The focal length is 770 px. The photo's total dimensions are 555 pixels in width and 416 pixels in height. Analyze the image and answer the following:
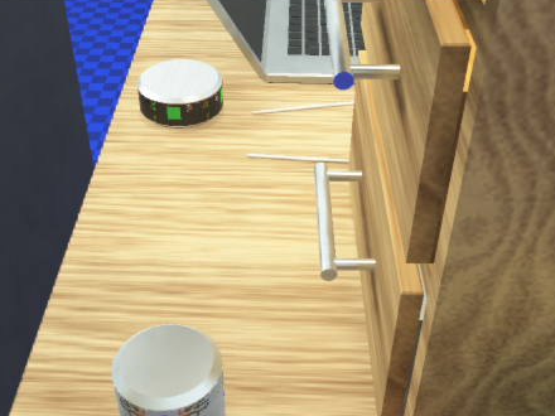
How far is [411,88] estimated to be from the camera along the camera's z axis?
1.229 feet

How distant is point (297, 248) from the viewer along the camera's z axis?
630 mm

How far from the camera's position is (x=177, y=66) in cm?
79.4

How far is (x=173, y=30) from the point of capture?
93.4cm

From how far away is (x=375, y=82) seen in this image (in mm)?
507

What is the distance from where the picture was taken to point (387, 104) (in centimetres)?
45.1

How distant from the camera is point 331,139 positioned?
75.5 cm

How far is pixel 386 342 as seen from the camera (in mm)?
444

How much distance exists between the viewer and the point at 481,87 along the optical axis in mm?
294
